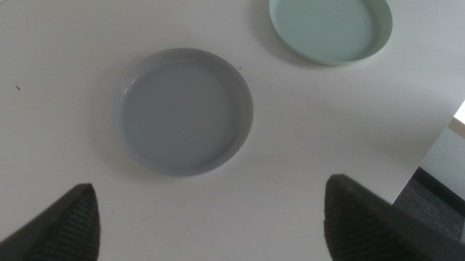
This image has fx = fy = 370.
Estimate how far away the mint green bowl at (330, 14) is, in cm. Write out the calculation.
Physical size ~ 19.5 cm
Opposite edges: (269, 1), (391, 31)
Apparent size = sqrt((391 - 269)**2 + (31 - 1)**2) = 126 px
Distance from the camera = focal length * physical size / apparent size = 370 * 19.5 / 126 = 57.3 cm
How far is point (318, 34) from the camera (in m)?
0.593
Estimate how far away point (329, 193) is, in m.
0.114
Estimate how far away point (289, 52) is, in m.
0.576
